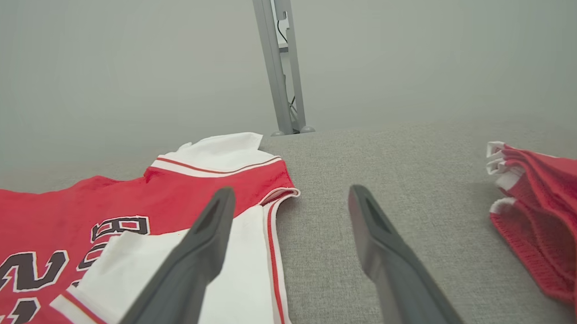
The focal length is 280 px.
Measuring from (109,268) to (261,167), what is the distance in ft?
0.54

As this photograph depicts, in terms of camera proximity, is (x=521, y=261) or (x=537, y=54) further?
(x=537, y=54)

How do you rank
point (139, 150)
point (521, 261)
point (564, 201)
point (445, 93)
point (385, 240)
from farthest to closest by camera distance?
point (139, 150), point (445, 93), point (521, 261), point (564, 201), point (385, 240)

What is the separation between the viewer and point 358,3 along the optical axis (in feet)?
1.87

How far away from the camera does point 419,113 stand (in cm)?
67.5

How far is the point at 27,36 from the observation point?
0.62 meters

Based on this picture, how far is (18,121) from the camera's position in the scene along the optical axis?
0.73 meters

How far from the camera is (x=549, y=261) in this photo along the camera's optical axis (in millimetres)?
173

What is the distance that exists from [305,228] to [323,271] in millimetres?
45

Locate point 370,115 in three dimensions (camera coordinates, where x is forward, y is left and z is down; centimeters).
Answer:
(68.9, -19.6, -11.2)

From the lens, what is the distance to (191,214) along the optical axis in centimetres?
26.3

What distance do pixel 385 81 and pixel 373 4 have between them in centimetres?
15.9

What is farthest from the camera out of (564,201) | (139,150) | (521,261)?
(139,150)

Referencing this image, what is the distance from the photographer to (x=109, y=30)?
24.12 inches

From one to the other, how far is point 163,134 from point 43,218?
1.516 feet

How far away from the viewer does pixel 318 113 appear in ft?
2.30

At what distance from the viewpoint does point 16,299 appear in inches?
8.30

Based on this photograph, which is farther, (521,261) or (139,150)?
(139,150)

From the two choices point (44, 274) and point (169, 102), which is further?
point (169, 102)

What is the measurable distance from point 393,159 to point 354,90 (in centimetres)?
39.0

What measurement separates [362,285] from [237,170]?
183mm

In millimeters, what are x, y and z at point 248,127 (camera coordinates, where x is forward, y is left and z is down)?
(718, 102, -85)

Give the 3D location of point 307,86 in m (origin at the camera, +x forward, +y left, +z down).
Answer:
(0.667, -0.044, -0.177)
